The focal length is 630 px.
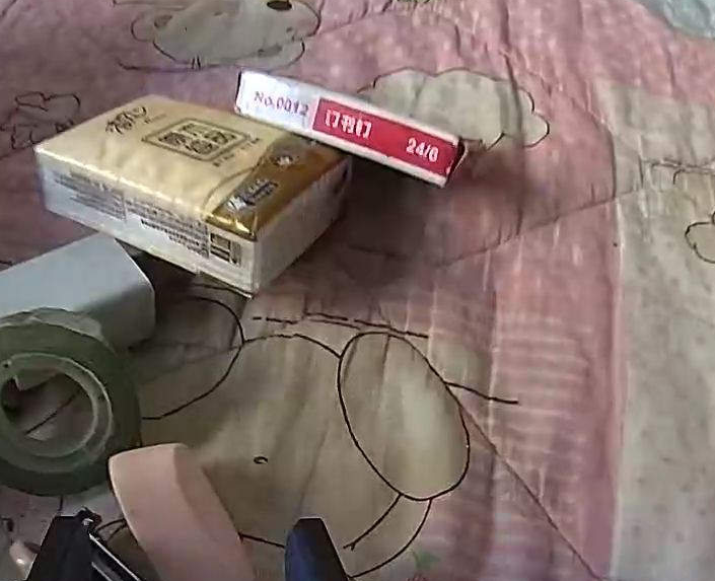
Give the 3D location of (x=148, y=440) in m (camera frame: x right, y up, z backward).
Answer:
(-0.048, -0.035, -0.138)

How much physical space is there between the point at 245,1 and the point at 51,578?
22.9cm

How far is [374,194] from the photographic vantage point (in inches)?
6.89

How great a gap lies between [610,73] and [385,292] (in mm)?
136

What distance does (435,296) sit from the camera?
0.160 m

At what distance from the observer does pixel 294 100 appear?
0.154 meters

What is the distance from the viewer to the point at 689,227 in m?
0.169

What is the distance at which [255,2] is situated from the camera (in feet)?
0.778

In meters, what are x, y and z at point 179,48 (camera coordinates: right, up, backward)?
(-0.064, 0.095, -0.222)

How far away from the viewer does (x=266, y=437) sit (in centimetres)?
13.9

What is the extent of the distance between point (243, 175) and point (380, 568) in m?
0.092

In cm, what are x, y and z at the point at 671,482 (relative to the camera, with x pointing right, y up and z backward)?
(7.6, -4.0, -12.7)

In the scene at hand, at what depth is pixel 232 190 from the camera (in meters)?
0.137

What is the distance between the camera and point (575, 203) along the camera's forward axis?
0.180 metres

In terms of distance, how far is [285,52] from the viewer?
22.1 centimetres

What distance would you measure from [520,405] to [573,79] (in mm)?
131

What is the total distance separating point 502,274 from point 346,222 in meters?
0.045
